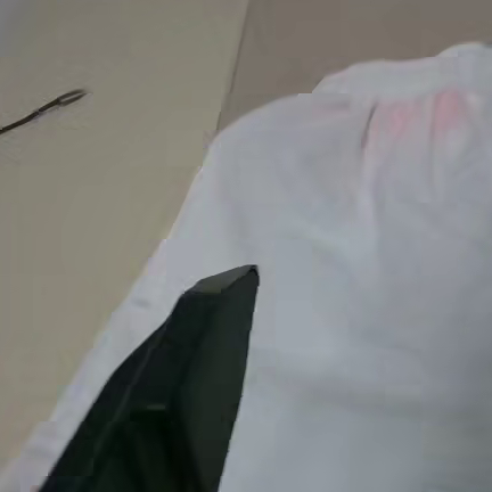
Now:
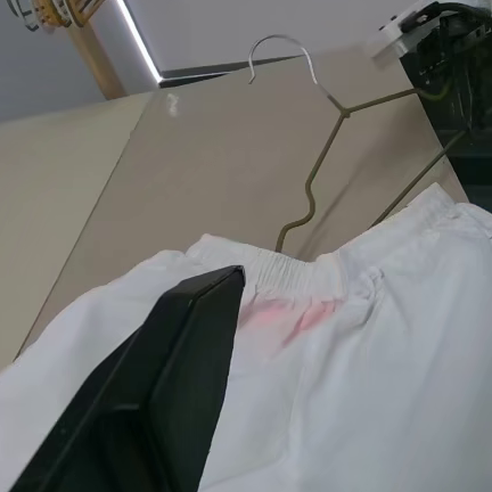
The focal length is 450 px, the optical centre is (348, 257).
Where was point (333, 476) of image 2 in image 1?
out of view
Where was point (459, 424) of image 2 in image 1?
out of view
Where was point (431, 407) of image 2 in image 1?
out of view
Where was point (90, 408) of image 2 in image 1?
on the gripper
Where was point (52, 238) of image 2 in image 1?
[197, 91]
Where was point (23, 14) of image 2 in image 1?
out of view
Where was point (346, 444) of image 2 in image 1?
out of view
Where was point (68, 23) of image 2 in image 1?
out of view
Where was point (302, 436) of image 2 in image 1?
out of view
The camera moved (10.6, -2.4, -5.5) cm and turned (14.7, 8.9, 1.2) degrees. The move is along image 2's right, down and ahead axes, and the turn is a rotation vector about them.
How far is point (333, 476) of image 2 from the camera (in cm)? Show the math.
Match in image 1: out of view, so can't triangulate
Depth by eye ≈ 24.2 cm
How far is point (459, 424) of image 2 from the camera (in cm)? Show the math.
Match in image 1: out of view, so can't triangulate
Depth by eye ≈ 25.1 cm
